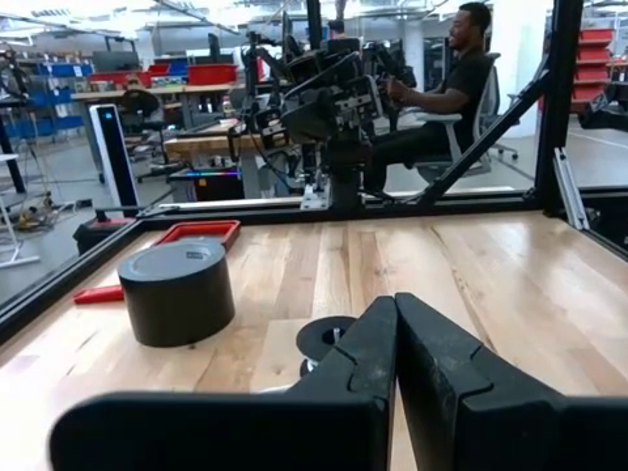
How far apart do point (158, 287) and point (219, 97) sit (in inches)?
192.21

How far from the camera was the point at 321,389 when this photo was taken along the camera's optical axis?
0.060 meters

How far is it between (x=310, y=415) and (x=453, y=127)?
2.614 meters

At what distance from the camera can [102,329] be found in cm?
48.6

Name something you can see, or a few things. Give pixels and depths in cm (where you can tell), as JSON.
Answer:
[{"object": "spool", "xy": [327, 343]}, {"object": "person", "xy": [459, 79], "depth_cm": 241.3}]

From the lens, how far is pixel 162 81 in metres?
5.043

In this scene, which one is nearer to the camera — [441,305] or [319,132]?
[441,305]

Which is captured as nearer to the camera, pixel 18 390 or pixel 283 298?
pixel 18 390

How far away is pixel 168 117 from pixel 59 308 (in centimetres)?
506.7

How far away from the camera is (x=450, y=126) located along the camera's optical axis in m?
2.418

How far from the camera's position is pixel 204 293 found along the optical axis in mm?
435

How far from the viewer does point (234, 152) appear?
2216 millimetres

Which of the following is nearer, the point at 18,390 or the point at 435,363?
the point at 435,363

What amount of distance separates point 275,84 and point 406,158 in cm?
206.4

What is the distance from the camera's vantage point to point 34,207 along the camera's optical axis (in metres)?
3.891

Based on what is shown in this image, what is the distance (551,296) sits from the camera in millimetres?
456

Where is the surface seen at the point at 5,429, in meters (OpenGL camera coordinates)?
(-0.239, -0.152, -0.353)

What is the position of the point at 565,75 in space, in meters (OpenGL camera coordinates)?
(0.412, 0.263, -0.653)
